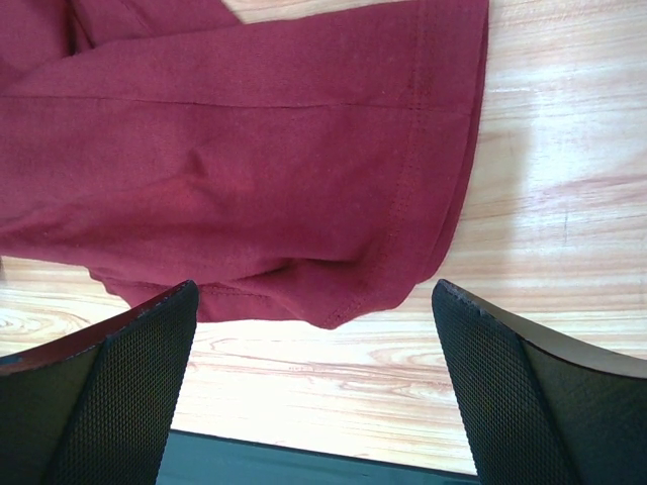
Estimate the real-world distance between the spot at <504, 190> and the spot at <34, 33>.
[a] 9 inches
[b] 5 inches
a
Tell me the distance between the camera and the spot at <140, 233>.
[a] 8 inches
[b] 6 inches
a
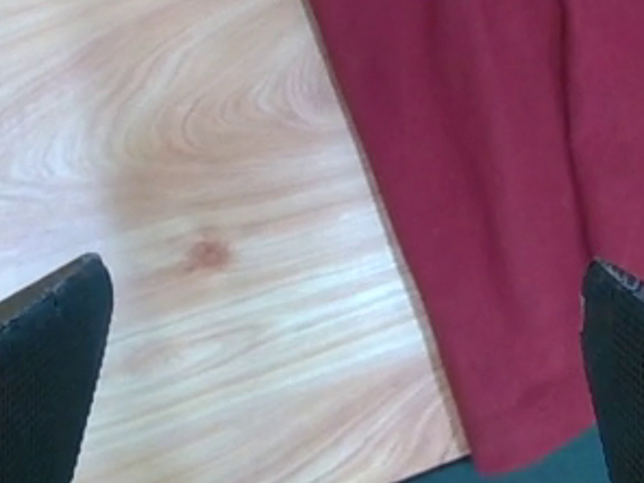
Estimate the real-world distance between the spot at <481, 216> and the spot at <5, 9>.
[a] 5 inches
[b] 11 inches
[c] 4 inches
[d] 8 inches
d
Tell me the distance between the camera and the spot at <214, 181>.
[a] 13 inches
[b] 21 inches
a
